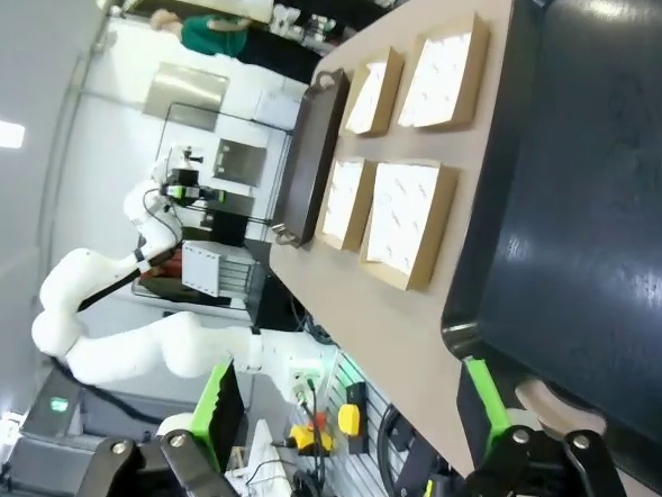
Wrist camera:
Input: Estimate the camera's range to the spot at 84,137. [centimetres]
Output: 355.6 centimetres from the camera.
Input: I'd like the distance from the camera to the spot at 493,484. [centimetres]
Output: Its depth is about 7.2 centimetres.
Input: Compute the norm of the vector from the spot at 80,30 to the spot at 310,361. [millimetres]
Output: Close to 3804 millimetres.
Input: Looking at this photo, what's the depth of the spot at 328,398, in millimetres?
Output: I'd say 918 millimetres.
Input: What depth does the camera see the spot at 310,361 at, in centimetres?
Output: Approximately 96.2 centimetres.
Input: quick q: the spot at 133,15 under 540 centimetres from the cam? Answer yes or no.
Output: Yes
